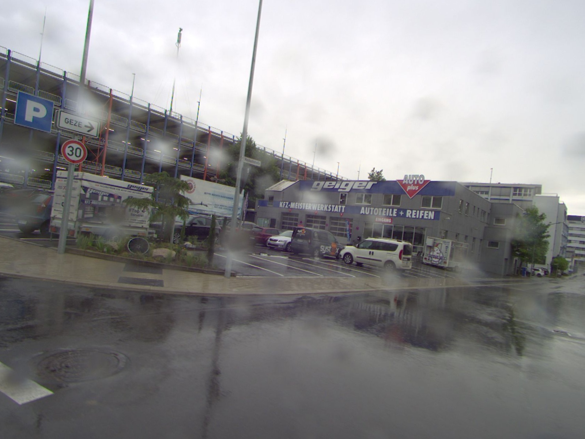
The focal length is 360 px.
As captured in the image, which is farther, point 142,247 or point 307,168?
point 307,168

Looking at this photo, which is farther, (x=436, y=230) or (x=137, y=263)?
(x=436, y=230)

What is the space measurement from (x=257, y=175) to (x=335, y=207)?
58.7ft

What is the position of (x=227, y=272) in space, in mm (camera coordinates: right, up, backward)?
(-1780, -1410, -9871)

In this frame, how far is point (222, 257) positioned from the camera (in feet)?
53.5

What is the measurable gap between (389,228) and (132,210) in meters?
41.9

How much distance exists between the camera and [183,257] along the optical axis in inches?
407

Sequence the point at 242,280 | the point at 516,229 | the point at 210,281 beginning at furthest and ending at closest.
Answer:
the point at 516,229, the point at 242,280, the point at 210,281

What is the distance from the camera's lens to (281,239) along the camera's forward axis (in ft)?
80.2

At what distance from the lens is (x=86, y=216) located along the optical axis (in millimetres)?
10064

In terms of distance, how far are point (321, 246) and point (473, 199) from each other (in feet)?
103

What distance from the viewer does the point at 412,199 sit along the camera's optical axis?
44.0m

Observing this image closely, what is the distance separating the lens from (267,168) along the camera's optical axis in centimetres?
5948

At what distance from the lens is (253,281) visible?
1000 centimetres

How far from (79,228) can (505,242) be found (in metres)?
53.1

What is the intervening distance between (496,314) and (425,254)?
82.4ft

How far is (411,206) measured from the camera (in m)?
43.9

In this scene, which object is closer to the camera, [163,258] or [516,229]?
[163,258]

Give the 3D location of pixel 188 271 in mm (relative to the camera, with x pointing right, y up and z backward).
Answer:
(-2799, -1356, -9605)

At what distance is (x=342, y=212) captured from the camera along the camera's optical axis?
45.7m

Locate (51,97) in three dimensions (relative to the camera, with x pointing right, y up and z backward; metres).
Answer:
(-5.98, 2.91, -8.89)

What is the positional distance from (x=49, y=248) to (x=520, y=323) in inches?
500

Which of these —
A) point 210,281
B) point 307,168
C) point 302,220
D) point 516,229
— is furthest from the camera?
point 307,168
